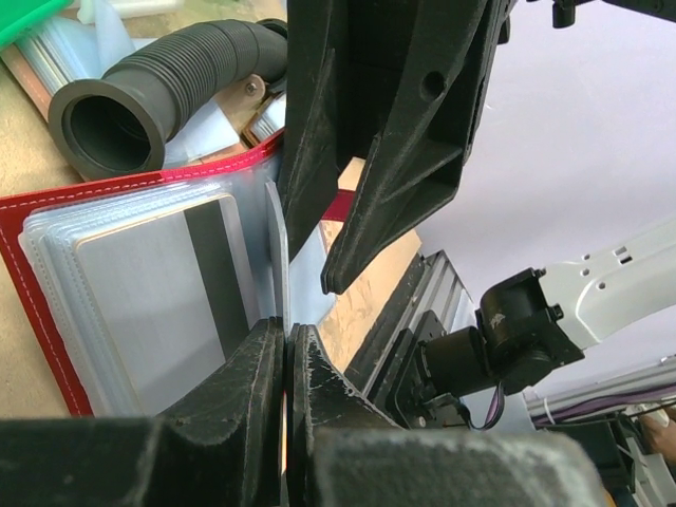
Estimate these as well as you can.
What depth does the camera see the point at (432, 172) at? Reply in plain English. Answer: Estimated at 208 mm.
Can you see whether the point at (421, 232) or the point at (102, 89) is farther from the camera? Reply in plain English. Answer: Probably the point at (421, 232).
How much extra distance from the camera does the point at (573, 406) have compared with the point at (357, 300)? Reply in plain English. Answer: By about 268 mm.
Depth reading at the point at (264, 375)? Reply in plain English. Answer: Somewhere near 94 mm.
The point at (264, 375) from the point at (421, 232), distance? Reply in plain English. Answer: I get 673 mm.
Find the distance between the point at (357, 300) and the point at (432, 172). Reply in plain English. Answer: I'd say 255 mm.
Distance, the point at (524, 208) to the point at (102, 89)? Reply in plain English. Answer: Around 616 mm, point to point.
